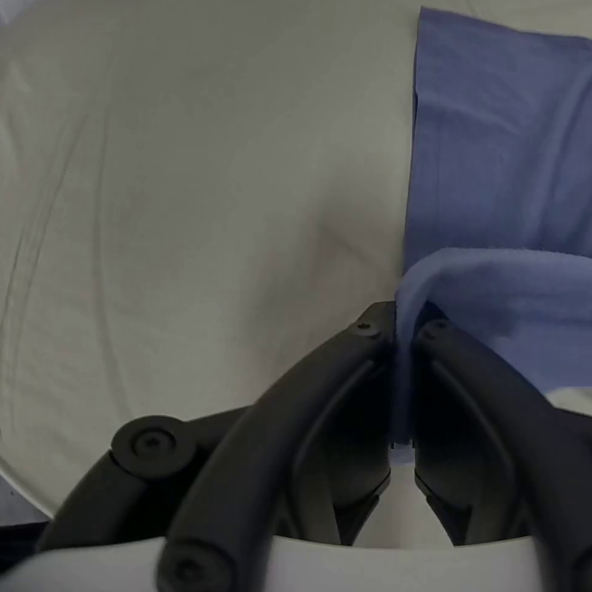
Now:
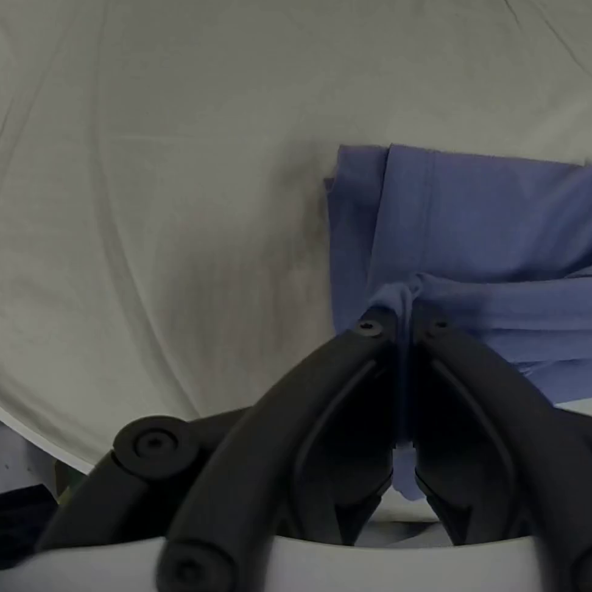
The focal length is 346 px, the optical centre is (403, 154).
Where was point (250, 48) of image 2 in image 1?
[245, 230]
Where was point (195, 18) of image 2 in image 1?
[190, 179]
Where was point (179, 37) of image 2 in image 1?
[175, 204]
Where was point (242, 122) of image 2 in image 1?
[239, 325]
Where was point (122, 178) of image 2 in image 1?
[133, 362]
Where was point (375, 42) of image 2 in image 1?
[375, 227]
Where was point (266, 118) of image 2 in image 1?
[262, 323]
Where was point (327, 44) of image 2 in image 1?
[324, 230]
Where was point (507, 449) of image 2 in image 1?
on the gripper
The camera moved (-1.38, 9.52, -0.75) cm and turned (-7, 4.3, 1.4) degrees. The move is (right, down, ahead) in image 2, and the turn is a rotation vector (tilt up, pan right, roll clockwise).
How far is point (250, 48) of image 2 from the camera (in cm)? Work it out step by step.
Same point in image 1: (245, 230)
Lens distortion: too large to triangulate
Depth ≈ 20.4 cm
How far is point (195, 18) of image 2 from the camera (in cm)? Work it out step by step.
Same point in image 1: (190, 179)
Lens distortion: too large to triangulate
Depth ≈ 21.1 cm
